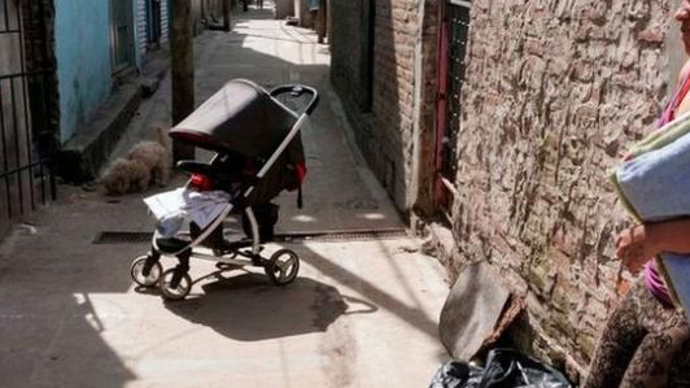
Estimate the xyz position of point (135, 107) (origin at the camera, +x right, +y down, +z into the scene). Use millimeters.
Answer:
(-2711, -1122, 10939)

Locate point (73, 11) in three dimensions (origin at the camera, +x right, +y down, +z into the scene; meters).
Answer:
(-2.68, -1.80, 8.38)

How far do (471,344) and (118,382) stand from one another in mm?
1738

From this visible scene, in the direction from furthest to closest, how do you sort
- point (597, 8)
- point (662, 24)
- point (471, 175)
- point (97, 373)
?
point (471, 175)
point (97, 373)
point (597, 8)
point (662, 24)

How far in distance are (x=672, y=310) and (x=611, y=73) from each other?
50.6 inches

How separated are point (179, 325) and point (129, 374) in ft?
2.22

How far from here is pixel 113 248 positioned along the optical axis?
6.09 metres

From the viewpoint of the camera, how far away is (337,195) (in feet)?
25.9

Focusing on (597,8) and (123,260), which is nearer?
(597,8)

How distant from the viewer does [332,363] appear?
4311 millimetres

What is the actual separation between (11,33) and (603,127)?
4.76 meters

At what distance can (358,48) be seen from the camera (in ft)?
33.6

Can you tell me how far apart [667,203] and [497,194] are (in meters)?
2.50

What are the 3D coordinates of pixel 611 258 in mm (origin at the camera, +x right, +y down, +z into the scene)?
(978, 238, 3036)

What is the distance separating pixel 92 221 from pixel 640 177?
218 inches

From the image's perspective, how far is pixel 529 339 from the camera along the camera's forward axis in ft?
12.6

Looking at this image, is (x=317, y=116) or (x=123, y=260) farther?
(x=317, y=116)

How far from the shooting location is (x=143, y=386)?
13.2 ft

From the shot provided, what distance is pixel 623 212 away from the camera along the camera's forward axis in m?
2.93

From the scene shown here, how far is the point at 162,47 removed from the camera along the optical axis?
54.9 feet

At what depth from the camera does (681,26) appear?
199 cm

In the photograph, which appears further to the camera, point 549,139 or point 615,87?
point 549,139

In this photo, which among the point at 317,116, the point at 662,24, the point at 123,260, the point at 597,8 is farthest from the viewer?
the point at 317,116
